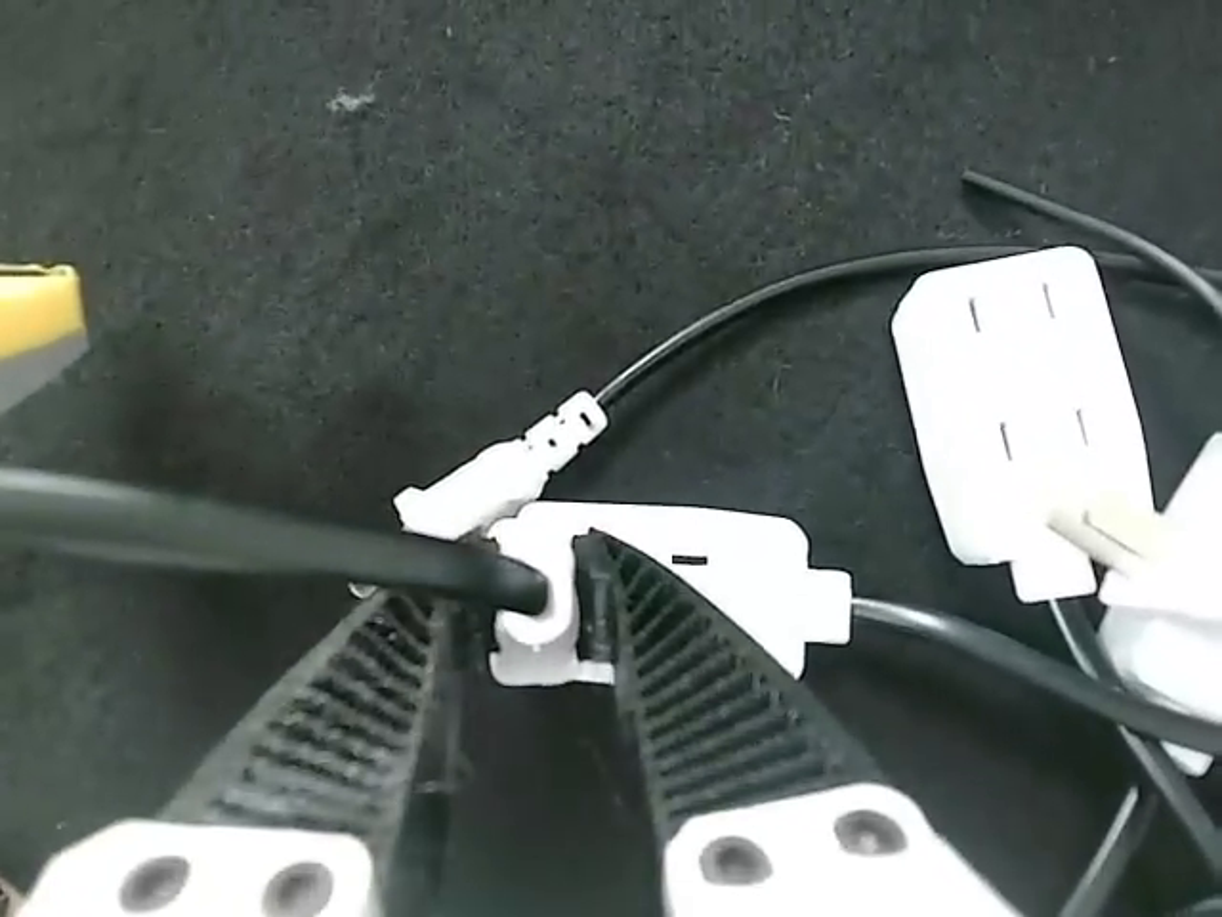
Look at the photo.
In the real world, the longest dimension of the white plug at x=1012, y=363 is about 6 cm.
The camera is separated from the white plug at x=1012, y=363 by 14 cm.
